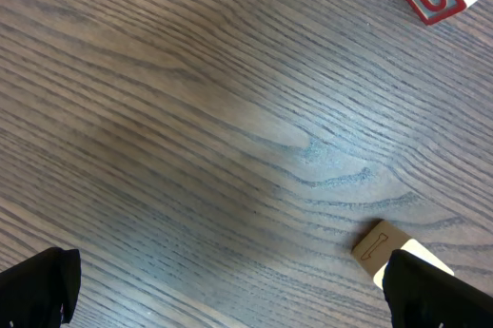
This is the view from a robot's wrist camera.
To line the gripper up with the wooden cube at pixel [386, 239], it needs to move 92 mm to the right.
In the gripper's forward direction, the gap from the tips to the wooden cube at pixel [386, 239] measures 61 mm.
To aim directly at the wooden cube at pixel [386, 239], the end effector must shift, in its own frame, down.
